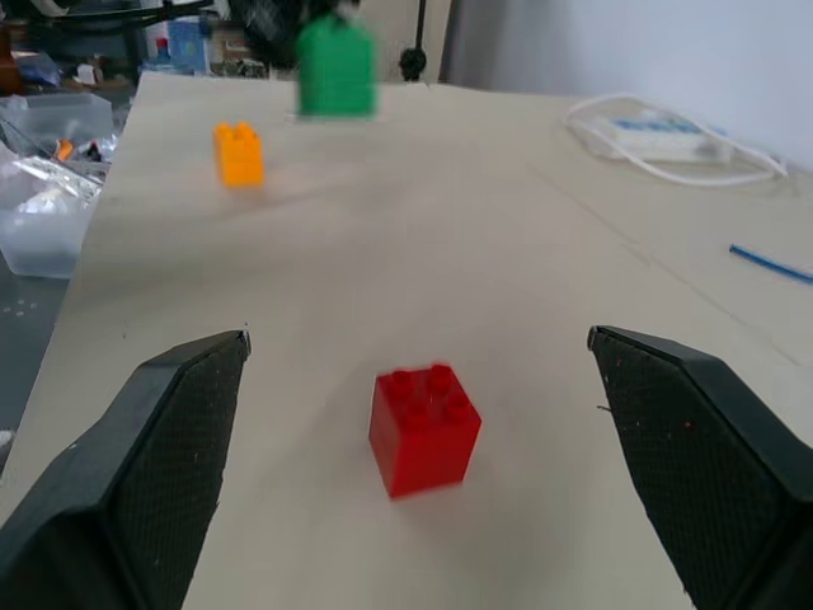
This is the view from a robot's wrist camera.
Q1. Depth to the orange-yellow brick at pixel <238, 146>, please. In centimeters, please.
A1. 39.7 cm

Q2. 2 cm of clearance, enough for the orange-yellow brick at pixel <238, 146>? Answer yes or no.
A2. No

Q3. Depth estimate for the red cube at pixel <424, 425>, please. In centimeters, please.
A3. 18.4 cm

